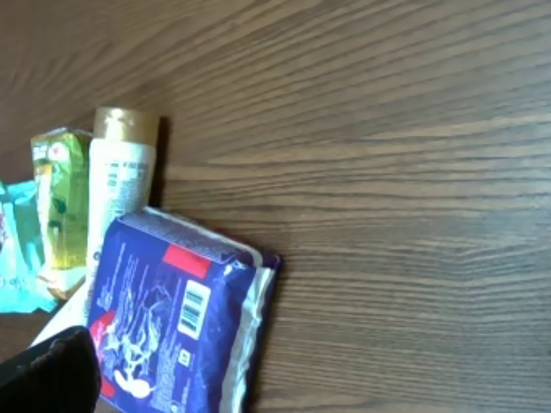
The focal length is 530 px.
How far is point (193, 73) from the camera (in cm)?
41.4
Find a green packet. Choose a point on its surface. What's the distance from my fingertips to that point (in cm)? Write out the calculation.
Where the fingertips would meet: pixel (347, 357), depth ≈ 9.5 cm
Green packet: pixel (64, 144), depth ≈ 41.6 cm
Forward = object depth - fingertip depth = 41.6 - 9.5 = 32.1 cm
Right of the fingertips ≈ -22.6 cm
Down from the fingertips ≈ -5.0 cm
Distance = √(forward² + right² + down²) = √(32.1² + (-22.6)² + (-5.0)²) = 39.6 cm
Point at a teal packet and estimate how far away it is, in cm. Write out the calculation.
Position in the image: (23, 295)
Edges: (20, 184), (26, 312)
Size in pixels = √((26 - 20)² + (312 - 184)²) = 128 px
True size ≈ 11.3 cm
Distance from the camera = focal length · true size / size in pixels = 530 · 11.3 / 128 = 46.8 cm
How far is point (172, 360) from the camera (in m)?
0.325
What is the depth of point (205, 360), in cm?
31.8
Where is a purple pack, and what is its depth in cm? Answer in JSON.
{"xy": [182, 289], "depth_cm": 32.6}
